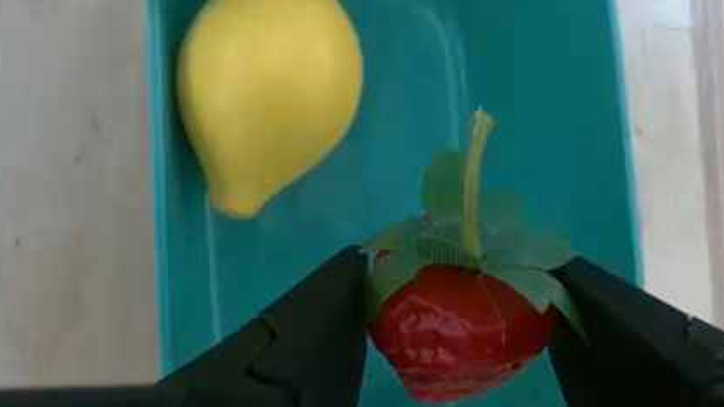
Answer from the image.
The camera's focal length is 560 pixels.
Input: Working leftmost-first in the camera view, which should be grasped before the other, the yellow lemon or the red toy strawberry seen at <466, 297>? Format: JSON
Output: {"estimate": "the yellow lemon"}
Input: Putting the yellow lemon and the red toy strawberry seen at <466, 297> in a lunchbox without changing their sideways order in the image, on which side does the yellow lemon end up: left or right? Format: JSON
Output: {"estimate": "left"}
